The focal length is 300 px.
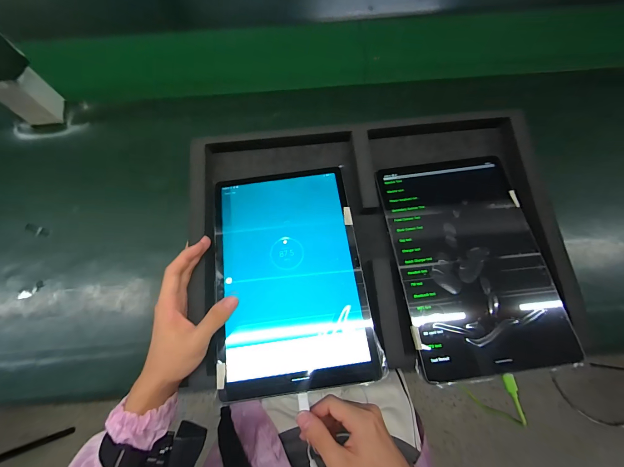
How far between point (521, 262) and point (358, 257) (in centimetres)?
18.4

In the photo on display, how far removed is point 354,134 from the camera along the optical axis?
37.8 cm

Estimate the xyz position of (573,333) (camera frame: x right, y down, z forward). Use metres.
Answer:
(0.277, 0.105, 0.312)

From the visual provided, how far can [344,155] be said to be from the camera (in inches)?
15.42

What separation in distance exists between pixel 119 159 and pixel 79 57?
8.48 inches

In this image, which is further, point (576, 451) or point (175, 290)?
point (576, 451)

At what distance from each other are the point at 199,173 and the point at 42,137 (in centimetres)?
25.6

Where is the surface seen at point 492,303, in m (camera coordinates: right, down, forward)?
(0.196, 0.076, 0.321)

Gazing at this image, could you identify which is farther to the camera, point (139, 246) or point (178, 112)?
point (178, 112)

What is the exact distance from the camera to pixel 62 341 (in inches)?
13.71

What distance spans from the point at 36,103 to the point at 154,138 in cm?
13.8

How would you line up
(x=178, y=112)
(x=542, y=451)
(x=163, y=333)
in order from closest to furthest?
(x=163, y=333) < (x=178, y=112) < (x=542, y=451)

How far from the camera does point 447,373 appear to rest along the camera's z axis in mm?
297

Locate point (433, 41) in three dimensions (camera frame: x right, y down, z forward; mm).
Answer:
(197, -311, 477)

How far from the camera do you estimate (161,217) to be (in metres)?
0.394

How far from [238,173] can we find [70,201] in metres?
0.227

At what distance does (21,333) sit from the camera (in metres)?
0.352

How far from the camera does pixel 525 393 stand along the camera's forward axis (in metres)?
0.983

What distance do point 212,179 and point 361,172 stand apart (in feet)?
0.624

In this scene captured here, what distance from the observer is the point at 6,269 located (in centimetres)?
37.0

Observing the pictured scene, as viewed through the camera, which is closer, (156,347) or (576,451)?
(156,347)

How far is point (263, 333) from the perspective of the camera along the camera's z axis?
31.7cm

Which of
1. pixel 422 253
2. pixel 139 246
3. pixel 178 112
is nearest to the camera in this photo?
pixel 422 253
